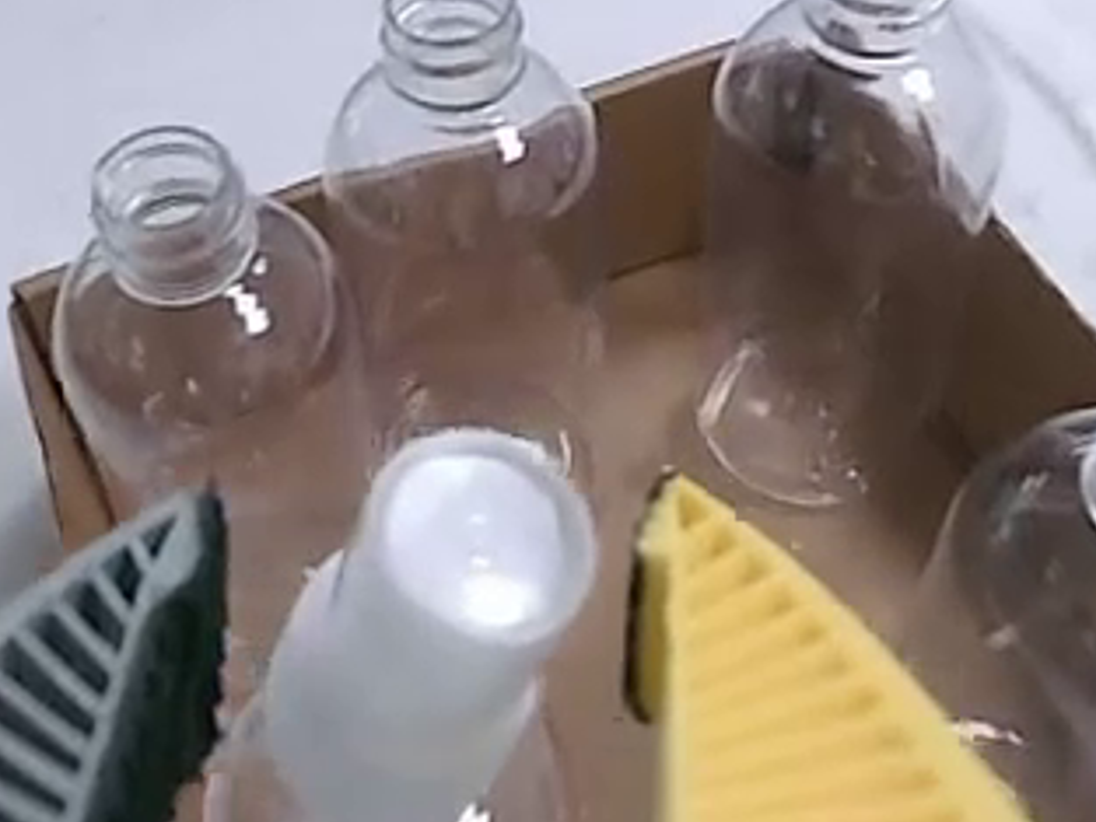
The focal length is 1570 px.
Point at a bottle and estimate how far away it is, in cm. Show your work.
Location: (859, 117)
Edges: (707, 199), (987, 213)
Span in pixels = sqrt((987 - 707)^2 + (213 - 199)^2) = 280 px
Actual span ≈ 4.3 cm
Distance = focal length * actual span / span in pixels = 1570 * 4.3 / 280 = 24.1 cm
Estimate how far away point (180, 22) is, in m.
0.411
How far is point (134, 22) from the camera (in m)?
0.413
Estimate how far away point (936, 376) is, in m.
0.285
